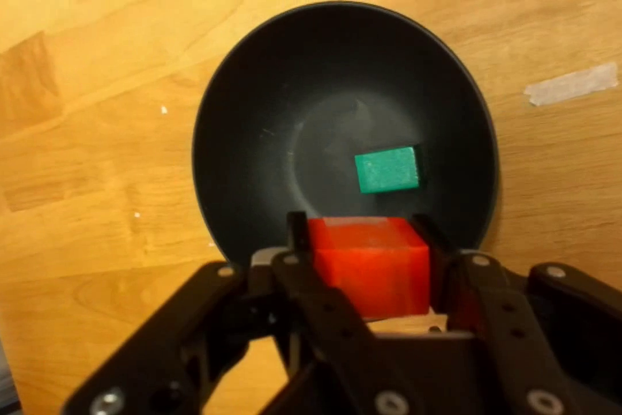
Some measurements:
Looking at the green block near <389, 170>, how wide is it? Close to 1.0 in.
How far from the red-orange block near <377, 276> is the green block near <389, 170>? Looks like 5.2 in.
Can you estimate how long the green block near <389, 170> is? It's about 1.4 in long.
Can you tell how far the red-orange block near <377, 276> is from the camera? Approximately 5.3 in.
